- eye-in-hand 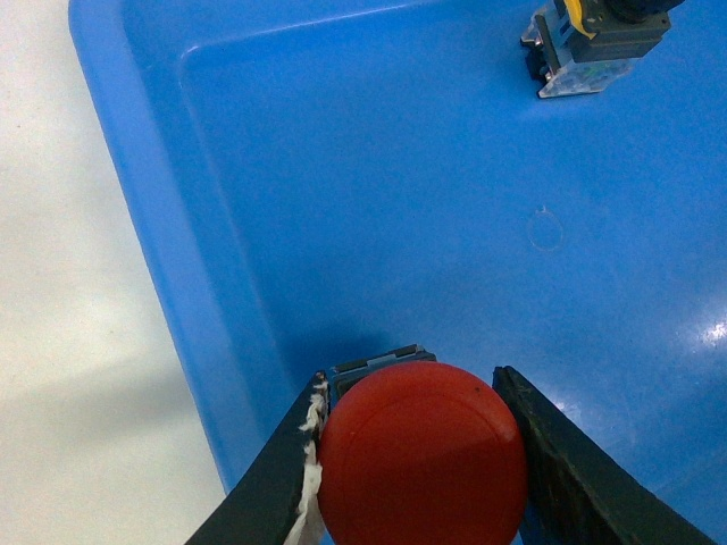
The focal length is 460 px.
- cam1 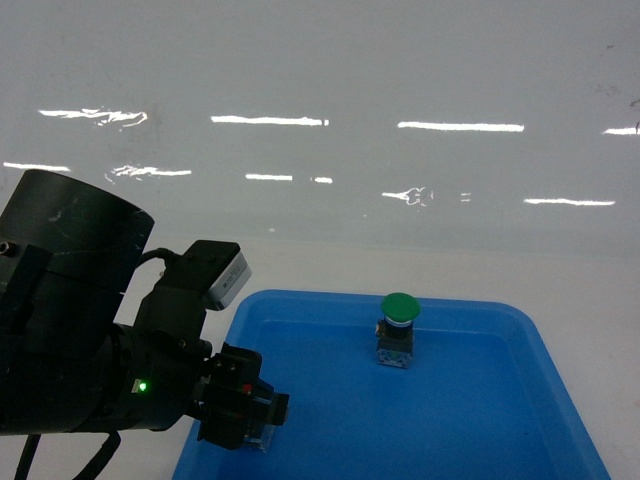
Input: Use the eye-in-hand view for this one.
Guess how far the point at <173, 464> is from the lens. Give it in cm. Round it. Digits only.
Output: 14
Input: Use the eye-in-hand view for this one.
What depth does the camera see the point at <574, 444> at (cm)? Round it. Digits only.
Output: 7
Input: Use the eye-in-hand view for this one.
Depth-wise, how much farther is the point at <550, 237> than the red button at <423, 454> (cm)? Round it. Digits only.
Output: 10
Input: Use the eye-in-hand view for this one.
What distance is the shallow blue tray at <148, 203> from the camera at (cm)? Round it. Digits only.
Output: 12
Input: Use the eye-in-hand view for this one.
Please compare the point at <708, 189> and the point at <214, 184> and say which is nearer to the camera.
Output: point at <214, 184>
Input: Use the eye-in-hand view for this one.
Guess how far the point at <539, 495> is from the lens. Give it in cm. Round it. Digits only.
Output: 8
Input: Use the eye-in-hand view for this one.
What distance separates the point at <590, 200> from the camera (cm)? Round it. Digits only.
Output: 19
